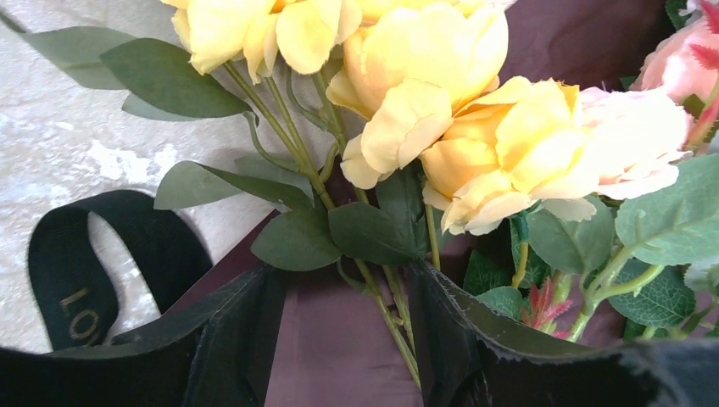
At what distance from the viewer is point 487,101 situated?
3.95 inches

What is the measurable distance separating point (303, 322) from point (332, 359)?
22 mm

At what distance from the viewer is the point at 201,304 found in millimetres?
94

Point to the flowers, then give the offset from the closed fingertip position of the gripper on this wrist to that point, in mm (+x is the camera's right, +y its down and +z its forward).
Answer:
[441,127], offset (29, -46, -48)

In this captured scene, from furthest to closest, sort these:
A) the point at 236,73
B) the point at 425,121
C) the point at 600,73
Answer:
the point at 600,73, the point at 236,73, the point at 425,121

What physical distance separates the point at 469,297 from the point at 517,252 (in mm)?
58

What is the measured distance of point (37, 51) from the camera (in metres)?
0.12

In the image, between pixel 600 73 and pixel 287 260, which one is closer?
pixel 287 260

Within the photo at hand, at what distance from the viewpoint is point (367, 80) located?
10.2 cm

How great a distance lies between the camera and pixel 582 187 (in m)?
0.10

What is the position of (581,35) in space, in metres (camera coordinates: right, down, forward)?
(0.090, -0.070, 0.150)

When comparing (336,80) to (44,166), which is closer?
(336,80)

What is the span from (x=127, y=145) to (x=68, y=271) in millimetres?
52

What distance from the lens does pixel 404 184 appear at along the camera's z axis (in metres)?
0.13

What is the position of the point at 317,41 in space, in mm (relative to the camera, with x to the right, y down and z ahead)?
(-12, -43, 95)

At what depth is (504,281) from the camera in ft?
0.51

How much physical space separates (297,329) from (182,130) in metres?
0.10

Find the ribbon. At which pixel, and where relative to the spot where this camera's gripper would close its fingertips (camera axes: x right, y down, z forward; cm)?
(68, 288), offset (-10.3, 0.7, -1.4)

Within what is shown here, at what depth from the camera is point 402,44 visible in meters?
0.10
